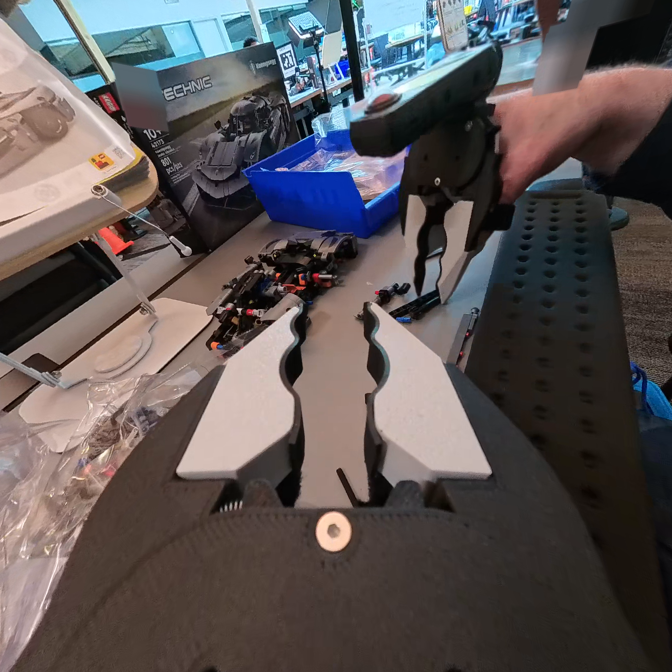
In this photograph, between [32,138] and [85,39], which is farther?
[85,39]

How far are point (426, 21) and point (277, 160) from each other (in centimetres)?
536.6

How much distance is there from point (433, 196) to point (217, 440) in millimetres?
280

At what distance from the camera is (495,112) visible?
0.22 metres

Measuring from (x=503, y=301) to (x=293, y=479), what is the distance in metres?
0.23

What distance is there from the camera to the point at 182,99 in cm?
46.8

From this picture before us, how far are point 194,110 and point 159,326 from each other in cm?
38.4

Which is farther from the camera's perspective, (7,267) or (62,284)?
(62,284)

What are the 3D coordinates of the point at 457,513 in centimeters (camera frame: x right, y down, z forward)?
(2.4, 3.5, 5.5)

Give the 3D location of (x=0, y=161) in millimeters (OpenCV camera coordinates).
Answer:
(-301, -156, 252)

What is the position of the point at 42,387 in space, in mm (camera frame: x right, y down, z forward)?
(-390, 68, 374)

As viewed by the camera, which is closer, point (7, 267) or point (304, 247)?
point (7, 267)

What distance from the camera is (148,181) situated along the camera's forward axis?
31.8 centimetres

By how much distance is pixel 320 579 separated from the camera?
4.4cm

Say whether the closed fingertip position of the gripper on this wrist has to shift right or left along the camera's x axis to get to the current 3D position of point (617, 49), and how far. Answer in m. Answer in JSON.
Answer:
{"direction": "right", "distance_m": 0.986}

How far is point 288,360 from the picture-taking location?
9.8cm

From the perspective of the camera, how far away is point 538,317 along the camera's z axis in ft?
0.77

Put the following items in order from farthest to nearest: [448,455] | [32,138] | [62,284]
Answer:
[62,284], [32,138], [448,455]

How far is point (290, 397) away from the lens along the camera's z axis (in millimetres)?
81

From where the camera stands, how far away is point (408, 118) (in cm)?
17.5

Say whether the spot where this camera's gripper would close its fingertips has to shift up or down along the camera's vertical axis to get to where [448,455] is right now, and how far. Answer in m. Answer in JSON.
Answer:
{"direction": "down", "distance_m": 0.043}

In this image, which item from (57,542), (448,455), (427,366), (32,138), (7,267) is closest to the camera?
(448,455)

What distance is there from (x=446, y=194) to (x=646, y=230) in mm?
1726

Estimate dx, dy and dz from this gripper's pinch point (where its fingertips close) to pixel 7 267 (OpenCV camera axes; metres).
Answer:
(-0.289, -0.044, 0.096)

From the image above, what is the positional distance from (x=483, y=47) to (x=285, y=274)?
0.870 feet

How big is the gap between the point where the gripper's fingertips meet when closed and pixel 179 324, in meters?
0.33

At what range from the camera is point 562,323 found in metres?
0.22
